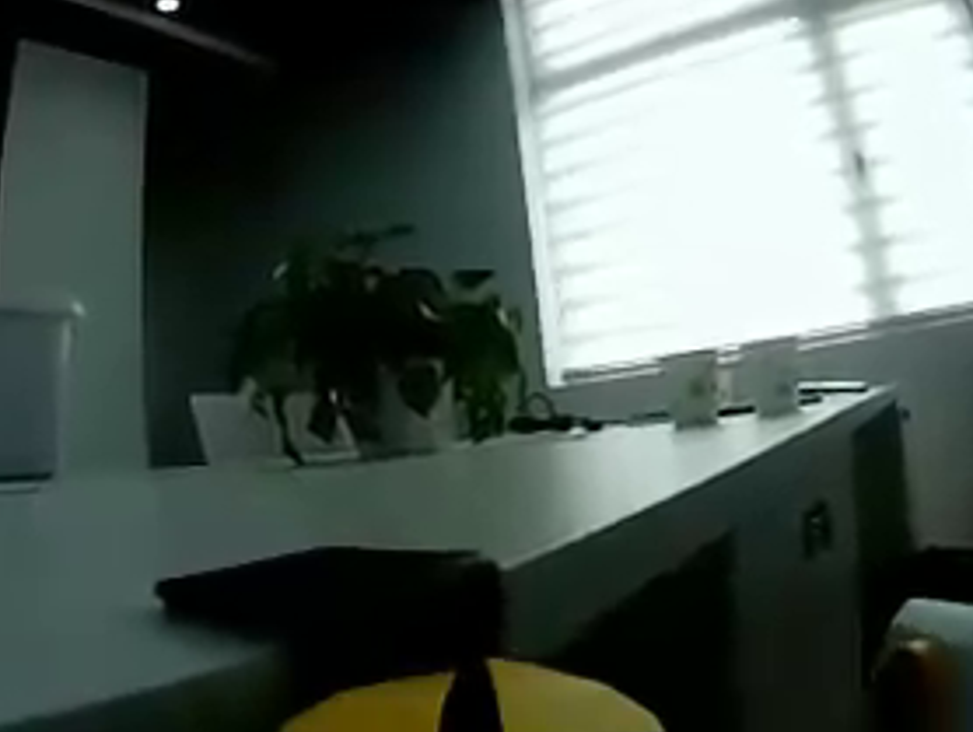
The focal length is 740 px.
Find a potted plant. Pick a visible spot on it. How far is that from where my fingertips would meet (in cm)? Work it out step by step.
Where the fingertips would meet: pixel (456, 599), depth ~ 12.4 cm
Potted plant: pixel (372, 334), depth ~ 99.4 cm
Forward = object depth - fingertip depth = 99.4 - 12.4 = 87.0 cm
Right of the fingertips ~ -13.0 cm
Down from the fingertips ~ -2.2 cm
Distance = sqrt(forward**2 + right**2 + down**2) = sqrt(87.0**2 + (-13.0)**2 + (-2.2)**2) = 88.0 cm
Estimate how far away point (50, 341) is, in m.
0.883
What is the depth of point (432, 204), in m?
3.115
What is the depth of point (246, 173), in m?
3.983
